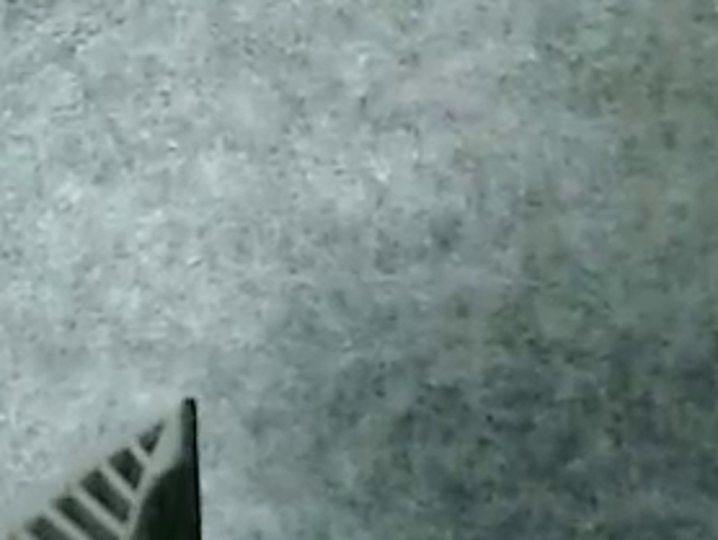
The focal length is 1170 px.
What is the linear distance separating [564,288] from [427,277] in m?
0.016

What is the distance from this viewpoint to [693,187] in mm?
138

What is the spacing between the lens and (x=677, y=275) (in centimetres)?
13.8

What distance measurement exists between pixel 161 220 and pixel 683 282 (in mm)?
63

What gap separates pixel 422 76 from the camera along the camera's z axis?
0.141m

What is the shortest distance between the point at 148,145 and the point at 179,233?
0.038 ft

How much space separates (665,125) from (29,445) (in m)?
0.086

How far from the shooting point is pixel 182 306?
0.470ft

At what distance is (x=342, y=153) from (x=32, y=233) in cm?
4.0

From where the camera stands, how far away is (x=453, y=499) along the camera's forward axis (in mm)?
140

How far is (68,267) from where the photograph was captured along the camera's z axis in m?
0.144

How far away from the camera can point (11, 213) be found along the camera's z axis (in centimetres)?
14.4

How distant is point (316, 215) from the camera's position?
0.466ft

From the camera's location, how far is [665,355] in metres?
0.139

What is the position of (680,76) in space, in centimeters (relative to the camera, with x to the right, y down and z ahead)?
(3.7, -2.3, 13.8)

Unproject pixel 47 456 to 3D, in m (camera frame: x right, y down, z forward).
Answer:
(-0.038, 0.023, 0.144)

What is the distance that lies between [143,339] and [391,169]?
0.121 feet

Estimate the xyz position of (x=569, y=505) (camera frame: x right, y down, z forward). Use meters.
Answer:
(0.024, 0.027, 0.140)
